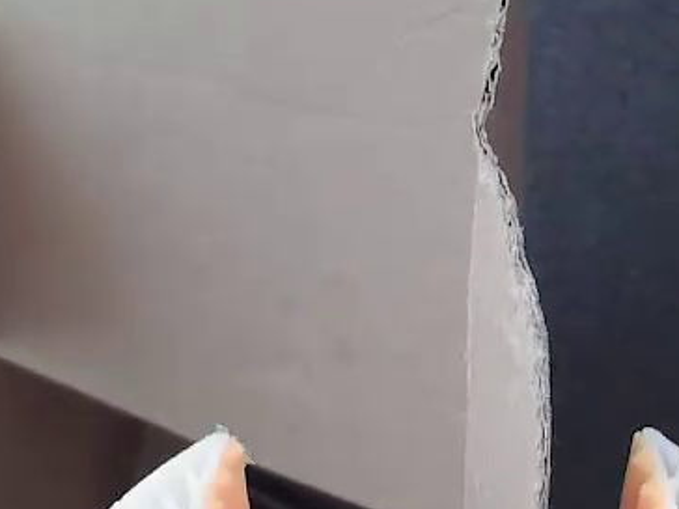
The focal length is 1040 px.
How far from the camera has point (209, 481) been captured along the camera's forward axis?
0.13 meters

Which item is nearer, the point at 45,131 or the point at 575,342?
the point at 45,131

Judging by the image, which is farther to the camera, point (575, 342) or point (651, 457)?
point (575, 342)

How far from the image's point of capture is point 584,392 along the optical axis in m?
0.29

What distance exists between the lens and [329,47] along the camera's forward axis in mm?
181

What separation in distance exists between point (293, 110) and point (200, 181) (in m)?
0.03

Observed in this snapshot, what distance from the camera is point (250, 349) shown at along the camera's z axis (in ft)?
0.73

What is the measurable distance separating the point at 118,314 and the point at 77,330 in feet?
0.06

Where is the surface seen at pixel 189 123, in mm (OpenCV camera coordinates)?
(-30, -26, 204)

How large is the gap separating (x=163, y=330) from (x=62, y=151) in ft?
0.16

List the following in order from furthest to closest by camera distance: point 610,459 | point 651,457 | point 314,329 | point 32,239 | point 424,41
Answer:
1. point 610,459
2. point 32,239
3. point 314,329
4. point 424,41
5. point 651,457

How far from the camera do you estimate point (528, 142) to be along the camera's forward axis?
323 mm

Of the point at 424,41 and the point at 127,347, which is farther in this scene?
the point at 127,347

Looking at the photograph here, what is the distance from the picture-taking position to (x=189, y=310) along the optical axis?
0.23 m

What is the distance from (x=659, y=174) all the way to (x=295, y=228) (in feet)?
0.48

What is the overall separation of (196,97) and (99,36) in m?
0.03

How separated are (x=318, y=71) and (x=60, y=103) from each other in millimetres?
67

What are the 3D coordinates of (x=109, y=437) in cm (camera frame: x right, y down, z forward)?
(-7.7, 6.0, 32.8)

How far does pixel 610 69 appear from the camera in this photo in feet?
1.04

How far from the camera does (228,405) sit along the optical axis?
0.23m

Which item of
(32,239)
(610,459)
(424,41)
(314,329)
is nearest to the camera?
(424,41)

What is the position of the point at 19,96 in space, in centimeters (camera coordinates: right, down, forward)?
(-7.4, -3.7, 22.3)

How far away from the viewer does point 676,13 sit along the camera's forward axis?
31.2 cm
